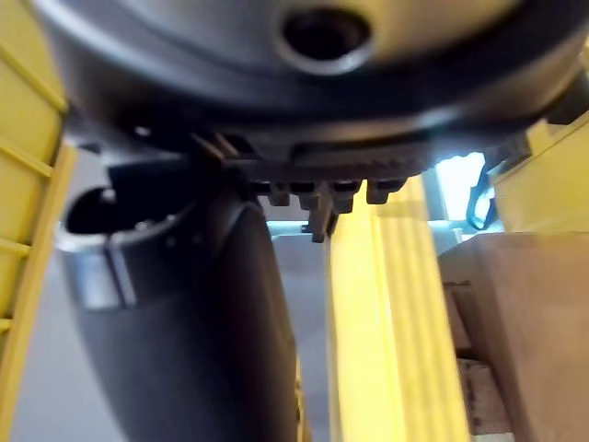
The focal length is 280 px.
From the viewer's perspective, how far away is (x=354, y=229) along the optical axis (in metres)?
0.158

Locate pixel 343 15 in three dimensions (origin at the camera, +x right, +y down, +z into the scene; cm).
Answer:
(0.6, -3.1, 4.1)

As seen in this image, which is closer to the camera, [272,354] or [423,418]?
[272,354]

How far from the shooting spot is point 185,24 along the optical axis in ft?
0.140

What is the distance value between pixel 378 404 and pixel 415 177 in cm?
11.3

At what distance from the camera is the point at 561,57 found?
0.145 feet

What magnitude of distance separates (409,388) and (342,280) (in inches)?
2.58

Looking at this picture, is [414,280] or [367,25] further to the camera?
[414,280]

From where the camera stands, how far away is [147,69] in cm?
4.6

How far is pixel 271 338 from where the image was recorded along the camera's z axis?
7.3 centimetres

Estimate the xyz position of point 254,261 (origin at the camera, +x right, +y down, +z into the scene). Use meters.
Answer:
(-0.011, 0.009, 0.068)

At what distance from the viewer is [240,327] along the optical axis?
64 millimetres

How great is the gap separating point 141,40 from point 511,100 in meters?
0.063

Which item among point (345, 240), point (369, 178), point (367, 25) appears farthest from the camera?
point (345, 240)

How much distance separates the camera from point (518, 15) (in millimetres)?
41

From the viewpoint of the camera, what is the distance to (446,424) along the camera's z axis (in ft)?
0.379

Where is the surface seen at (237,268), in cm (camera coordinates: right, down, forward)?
(-1.4, 1.0, 6.3)

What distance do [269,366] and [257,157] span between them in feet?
0.174

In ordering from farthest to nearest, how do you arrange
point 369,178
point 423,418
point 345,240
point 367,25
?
point 345,240 → point 423,418 → point 369,178 → point 367,25

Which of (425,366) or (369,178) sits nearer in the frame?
(369,178)

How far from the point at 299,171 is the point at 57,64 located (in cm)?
4.9

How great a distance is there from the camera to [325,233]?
20.1 centimetres

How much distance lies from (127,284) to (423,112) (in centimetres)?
6.0
